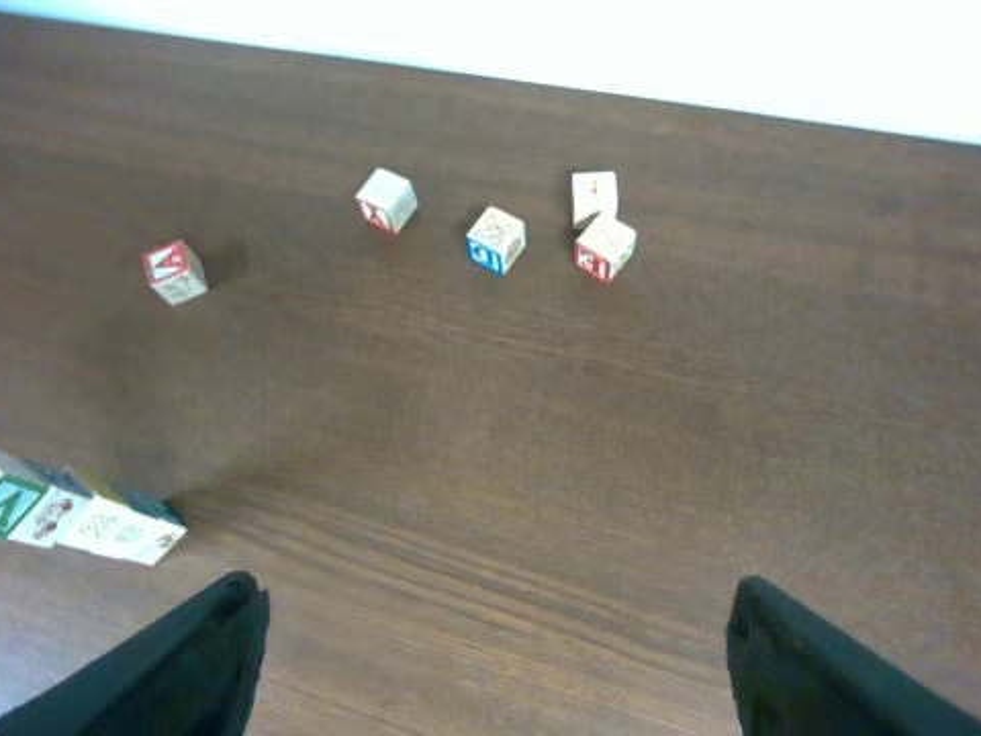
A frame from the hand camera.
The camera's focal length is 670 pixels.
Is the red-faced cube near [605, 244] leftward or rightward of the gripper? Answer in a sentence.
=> With the gripper as reference, the red-faced cube near [605, 244] sits to the right.
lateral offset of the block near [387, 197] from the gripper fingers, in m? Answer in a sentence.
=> Relative to the jaws, the side-to-side position of the block near [387, 197] is 0.081m left.
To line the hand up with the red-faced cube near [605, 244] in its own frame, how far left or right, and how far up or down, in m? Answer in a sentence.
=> The sideways and vertical offset from the gripper's axis to the red-faced cube near [605, 244] is 0.075m right and 0.042m down.
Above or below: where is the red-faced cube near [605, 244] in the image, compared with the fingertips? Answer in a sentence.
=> In the image, the red-faced cube near [605, 244] is above the fingertips.
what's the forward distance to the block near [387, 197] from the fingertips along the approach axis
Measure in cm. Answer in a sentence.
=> The forward distance from the fingertips along the gripper's pointing direction to the block near [387, 197] is 42.3cm.
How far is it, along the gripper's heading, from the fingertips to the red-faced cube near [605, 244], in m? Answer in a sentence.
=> Only counting the approach direction, the red-faced cube near [605, 244] is forward of the fingertip plane by 0.378m.
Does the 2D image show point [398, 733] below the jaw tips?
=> Yes.
